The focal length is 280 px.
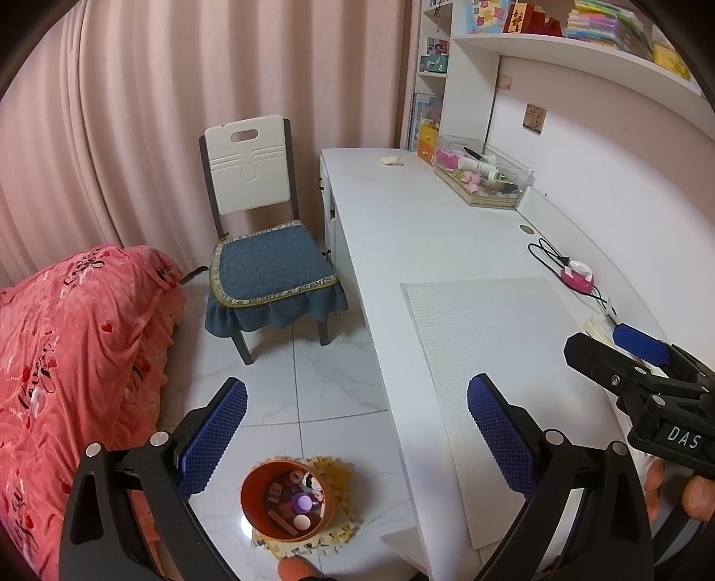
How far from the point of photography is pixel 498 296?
17.90 inches

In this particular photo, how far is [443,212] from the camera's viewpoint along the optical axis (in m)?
0.67

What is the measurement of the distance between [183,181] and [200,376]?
92.6 cm

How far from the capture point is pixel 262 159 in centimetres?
91.7

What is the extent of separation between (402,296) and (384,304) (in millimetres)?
35

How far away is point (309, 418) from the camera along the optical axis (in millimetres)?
979

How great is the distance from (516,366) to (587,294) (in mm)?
354

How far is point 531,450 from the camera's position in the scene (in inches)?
2.42

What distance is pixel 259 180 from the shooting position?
3.169 feet

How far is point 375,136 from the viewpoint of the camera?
1082mm

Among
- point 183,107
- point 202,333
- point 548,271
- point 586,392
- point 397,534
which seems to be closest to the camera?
point 586,392

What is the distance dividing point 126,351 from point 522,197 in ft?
4.50

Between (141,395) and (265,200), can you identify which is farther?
(265,200)

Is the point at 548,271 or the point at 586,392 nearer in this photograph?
the point at 586,392

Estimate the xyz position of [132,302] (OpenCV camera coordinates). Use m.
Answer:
(-0.804, -0.017, 0.753)

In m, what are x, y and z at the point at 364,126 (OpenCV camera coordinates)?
(0.038, -0.816, 1.049)

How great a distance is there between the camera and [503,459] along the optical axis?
2.92 inches

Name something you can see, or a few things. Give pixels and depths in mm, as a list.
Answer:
- desk (429,233): 586 mm
